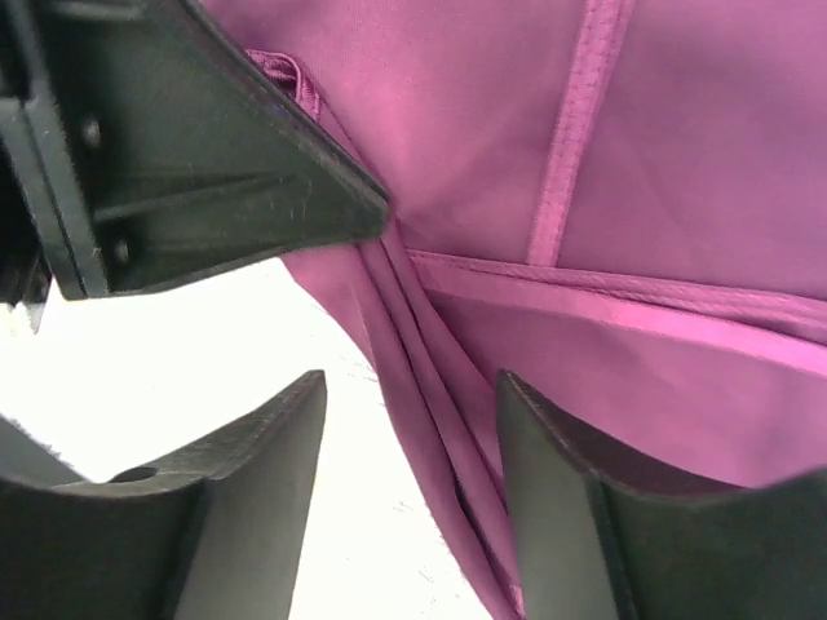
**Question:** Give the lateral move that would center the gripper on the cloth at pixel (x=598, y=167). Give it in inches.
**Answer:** My estimate is 2.1 in to the right.

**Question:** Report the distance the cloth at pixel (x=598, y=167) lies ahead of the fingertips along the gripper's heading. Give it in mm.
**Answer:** Around 42 mm forward.

